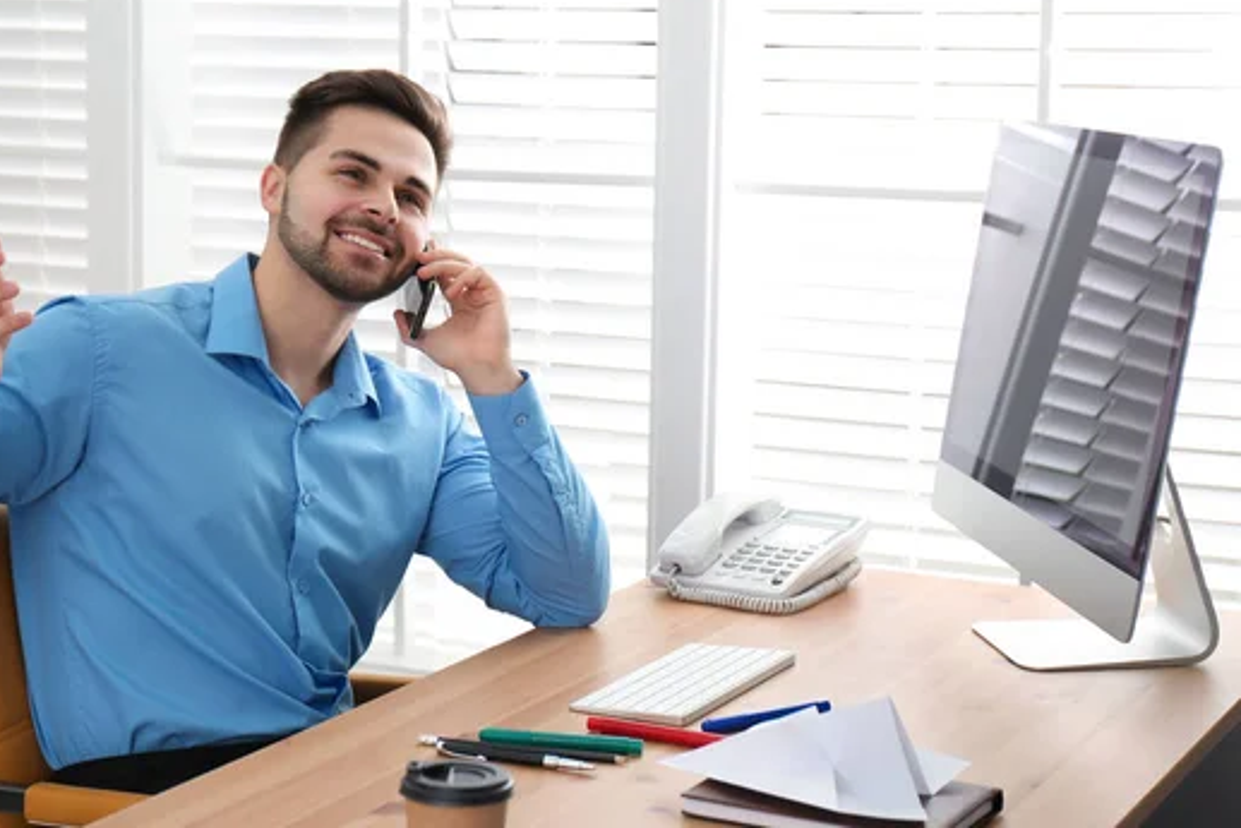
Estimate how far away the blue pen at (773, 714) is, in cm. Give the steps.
Opposite edges: (701, 730), (831, 707)
Real size across the view: about 12.5 cm
Apparent size = sqrt((831 - 701)^2 + (730 - 707)^2) = 132 px
Focal length: about 3020 px
Distance from the camera = focal length * real size / apparent size = 3020 * 12.5 / 132 = 286.0 cm
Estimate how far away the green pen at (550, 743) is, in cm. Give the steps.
Opposite edges: (477, 732), (643, 748)
Real size across the view: about 15.4 cm
Apparent size = sqrt((643 - 477)^2 + (748 - 732)^2) = 167 px
Distance from the camera = focal length * real size / apparent size = 3020 * 15.4 / 167 = 278.5 cm
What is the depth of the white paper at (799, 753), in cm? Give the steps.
Opposite edges: (675, 755), (940, 789)
Real size across the view: about 22.9 cm
Apparent size = sqrt((940 - 675)^2 + (789 - 755)^2) = 267 px
Distance from the camera = focal length * real size / apparent size = 3020 * 22.9 / 267 = 259.0 cm
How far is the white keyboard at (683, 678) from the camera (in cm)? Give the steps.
Opposite edges: (571, 709), (794, 654)
Real size across the view: about 22.9 cm
Apparent size = sqrt((794 - 571)^2 + (709 - 654)^2) = 230 px
Distance from the camera = focal length * real size / apparent size = 3020 * 22.9 / 230 = 300.7 cm
